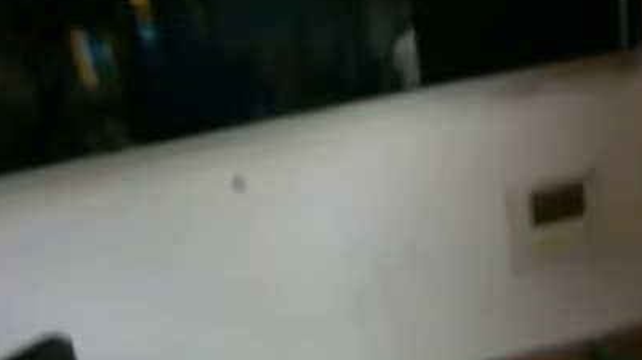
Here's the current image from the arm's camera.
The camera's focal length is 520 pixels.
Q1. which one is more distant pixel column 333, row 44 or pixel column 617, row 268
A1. pixel column 617, row 268

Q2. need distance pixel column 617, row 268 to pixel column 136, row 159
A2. 0.678 meters

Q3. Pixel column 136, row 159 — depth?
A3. 0.617 meters

